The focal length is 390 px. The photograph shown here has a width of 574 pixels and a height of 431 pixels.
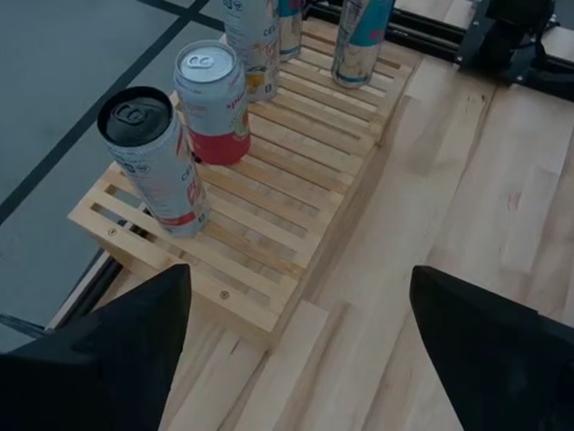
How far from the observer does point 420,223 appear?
596 millimetres

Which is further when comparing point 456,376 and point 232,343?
point 232,343

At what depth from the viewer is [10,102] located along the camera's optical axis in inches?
70.90

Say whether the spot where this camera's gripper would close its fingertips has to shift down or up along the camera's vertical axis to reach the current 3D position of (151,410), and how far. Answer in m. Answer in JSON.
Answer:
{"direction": "down", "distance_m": 0.020}

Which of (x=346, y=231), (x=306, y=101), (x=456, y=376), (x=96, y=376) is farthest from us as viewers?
(x=346, y=231)

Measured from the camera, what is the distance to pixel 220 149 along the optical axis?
40.5cm

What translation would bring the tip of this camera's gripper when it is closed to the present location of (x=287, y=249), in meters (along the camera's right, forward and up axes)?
(-0.005, 0.285, -0.015)

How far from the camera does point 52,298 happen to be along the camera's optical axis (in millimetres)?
1363

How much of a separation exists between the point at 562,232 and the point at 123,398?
68.7 centimetres

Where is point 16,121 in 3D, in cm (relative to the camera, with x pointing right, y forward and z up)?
(-126.6, 174.6, 43.9)

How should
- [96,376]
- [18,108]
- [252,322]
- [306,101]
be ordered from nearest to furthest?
[96,376] → [252,322] → [306,101] → [18,108]

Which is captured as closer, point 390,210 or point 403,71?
point 403,71

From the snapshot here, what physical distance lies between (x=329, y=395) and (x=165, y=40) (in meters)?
2.033

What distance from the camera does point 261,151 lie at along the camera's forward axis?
1.466 feet

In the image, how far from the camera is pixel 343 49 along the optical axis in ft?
1.469

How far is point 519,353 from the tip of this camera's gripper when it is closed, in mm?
54

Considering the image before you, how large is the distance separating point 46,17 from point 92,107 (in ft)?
2.564

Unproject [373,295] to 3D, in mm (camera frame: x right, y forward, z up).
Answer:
(120, 544, -111)

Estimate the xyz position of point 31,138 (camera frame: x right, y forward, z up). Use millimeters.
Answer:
(-1158, 1698, 350)

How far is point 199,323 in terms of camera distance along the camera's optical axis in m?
0.521

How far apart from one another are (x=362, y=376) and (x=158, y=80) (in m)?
1.777

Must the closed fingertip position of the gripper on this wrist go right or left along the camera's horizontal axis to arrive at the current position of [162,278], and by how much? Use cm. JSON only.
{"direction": "left", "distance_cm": 3.6}

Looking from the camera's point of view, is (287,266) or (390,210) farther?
(390,210)

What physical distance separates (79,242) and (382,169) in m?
1.280

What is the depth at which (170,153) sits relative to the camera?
285 mm

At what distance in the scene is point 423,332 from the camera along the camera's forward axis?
9.9 cm

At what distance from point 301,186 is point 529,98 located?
53.6 centimetres
